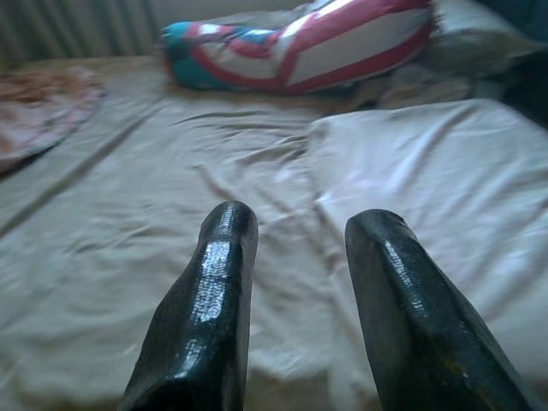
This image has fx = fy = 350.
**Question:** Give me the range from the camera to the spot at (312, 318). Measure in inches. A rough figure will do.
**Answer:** 18 in

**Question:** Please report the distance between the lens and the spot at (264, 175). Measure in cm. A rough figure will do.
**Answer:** 74 cm

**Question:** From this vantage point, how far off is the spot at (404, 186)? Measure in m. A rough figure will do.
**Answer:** 0.50 m

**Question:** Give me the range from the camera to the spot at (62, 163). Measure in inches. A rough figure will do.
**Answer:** 33 in

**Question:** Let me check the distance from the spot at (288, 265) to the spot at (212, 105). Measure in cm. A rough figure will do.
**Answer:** 68 cm

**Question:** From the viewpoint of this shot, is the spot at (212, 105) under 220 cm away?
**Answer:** yep

